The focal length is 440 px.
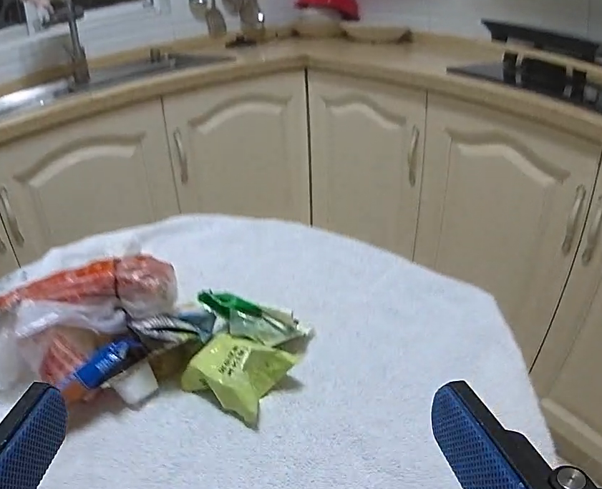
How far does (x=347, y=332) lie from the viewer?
13.55 inches

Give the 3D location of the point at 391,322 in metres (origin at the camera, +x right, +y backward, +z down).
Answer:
(0.074, -0.352, 0.063)

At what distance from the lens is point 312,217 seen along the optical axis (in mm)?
1408

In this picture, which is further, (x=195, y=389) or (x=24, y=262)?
(x=24, y=262)

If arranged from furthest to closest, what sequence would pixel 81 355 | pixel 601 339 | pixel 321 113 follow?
pixel 321 113 → pixel 601 339 → pixel 81 355

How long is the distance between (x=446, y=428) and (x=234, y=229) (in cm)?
40.8

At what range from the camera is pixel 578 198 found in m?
0.710

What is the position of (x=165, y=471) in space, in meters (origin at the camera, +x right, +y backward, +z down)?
(-0.080, -0.235, 0.140)

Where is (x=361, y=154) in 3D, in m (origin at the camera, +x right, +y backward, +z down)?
(0.162, -1.132, -0.236)

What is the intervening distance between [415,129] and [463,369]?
2.516ft

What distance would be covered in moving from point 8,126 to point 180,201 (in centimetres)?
47.9

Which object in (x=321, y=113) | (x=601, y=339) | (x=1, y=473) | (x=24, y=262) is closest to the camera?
(x=1, y=473)

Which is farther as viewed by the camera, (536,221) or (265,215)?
(265,215)

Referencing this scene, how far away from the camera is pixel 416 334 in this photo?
0.336 meters

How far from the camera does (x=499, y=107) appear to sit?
2.545ft

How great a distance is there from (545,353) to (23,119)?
124.9 cm

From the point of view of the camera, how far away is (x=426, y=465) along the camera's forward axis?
23.6 centimetres

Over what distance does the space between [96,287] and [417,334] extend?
24.3cm

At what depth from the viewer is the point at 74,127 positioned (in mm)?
842

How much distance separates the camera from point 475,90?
796 millimetres

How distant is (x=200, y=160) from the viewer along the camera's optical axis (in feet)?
3.561

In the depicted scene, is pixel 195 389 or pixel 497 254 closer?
pixel 195 389

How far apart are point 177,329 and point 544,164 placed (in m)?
0.747
